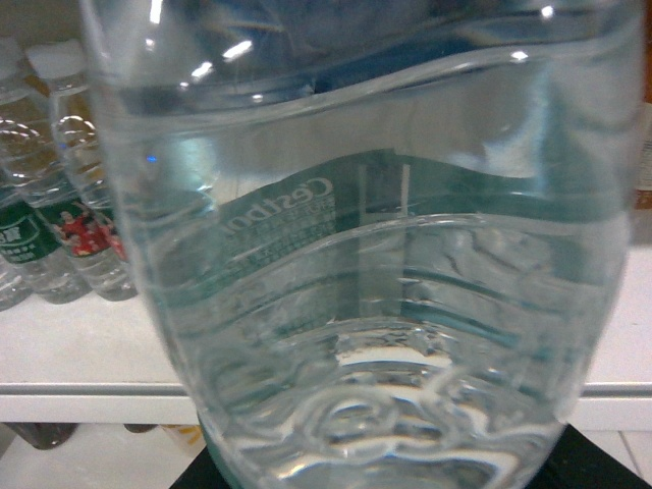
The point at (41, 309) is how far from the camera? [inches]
16.2 in.
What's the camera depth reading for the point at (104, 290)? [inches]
15.4 in.
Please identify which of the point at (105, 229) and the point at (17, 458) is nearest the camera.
The point at (105, 229).
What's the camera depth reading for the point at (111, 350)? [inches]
14.0 in.
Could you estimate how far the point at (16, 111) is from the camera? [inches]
11.7 in.
